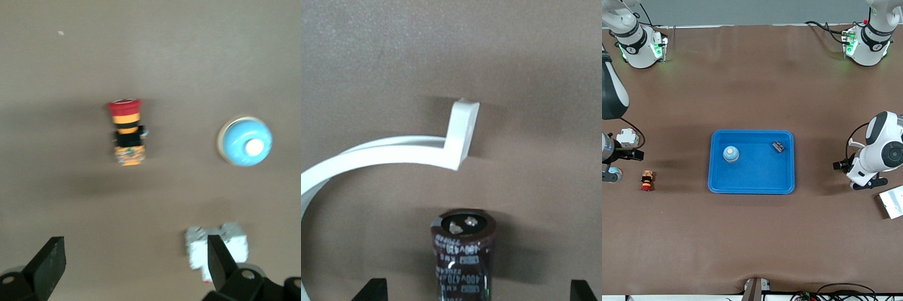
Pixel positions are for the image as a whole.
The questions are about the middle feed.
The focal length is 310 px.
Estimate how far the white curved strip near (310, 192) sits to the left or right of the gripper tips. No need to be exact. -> 7 cm left
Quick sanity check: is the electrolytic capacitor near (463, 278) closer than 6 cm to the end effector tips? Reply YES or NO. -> YES
